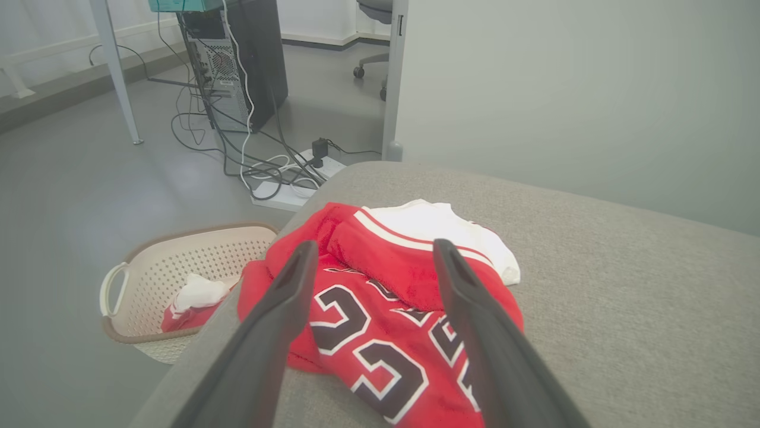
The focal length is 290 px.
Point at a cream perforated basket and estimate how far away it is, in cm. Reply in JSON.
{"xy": [212, 253], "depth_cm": 63.7}
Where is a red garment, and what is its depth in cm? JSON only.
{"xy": [378, 339], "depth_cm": 16.6}
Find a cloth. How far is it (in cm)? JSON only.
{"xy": [191, 308], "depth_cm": 54.3}
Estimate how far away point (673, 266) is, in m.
0.27
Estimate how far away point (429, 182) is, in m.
0.38
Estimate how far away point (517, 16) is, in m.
0.46
